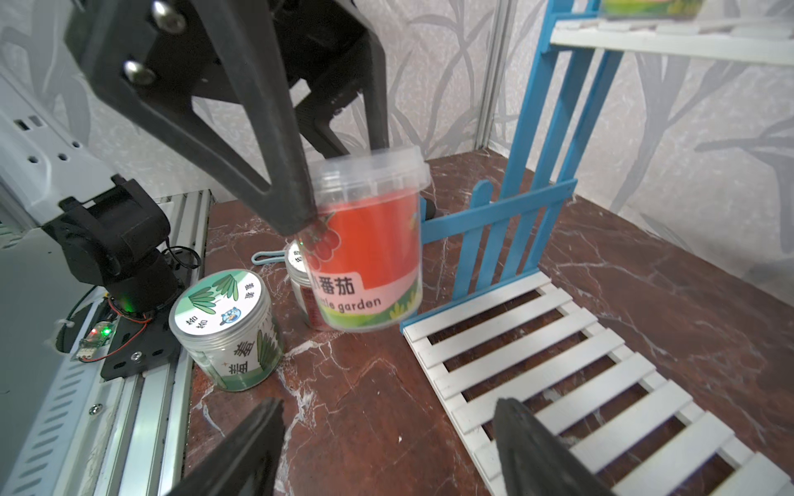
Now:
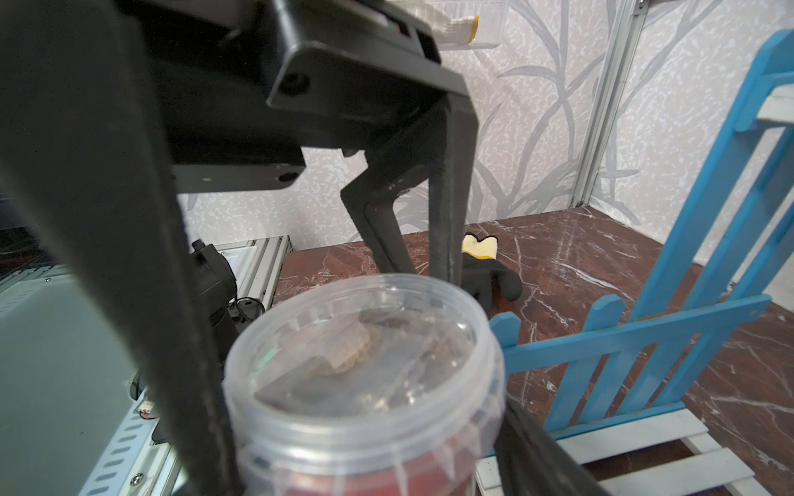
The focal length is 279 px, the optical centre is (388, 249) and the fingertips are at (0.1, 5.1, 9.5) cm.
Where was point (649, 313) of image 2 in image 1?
[509, 194]
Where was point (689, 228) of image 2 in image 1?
[522, 132]
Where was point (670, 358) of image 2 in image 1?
[527, 231]
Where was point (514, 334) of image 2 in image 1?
[425, 210]
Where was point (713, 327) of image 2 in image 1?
[549, 203]
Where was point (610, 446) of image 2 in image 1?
[494, 300]
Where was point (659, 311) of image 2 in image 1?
[515, 192]
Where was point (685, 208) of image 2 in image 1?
[521, 115]
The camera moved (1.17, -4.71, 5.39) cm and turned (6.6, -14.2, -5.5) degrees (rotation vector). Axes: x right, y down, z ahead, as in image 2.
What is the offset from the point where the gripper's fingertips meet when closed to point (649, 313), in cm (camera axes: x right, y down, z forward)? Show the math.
Match in image 1: (509, 194)
Lens distortion: small, but non-square pixels can throw off triangulation
Estimated depth ~ 19.0 cm
Right of the camera ~ 17.9 cm
Down from the camera ~ 4.0 cm
Offset = (right, down, depth) - fingertips = (17.9, 4.0, 19.0) - (0.1, 5.1, 9.5) = (17.8, -1.1, 9.5) cm
Between the fingers? no
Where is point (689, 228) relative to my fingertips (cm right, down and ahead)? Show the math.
Match in image 1: (522, 132)
Lens distortion: small, but non-square pixels can throw off triangulation
Estimated depth ~ 15.8 cm
Right of the camera = (x - centre x) * depth / focal length = (689 - 388) * 15.8 / 279 = 17.0 cm
Down from the camera = (y - centre y) * depth / focal length = (228 - 249) * 15.8 / 279 = -1.2 cm
Offset = (right, down, depth) - fingertips = (17.0, -1.2, 15.8) - (0.1, 5.1, 9.5) = (16.9, -6.3, 6.3) cm
Between the fingers? no
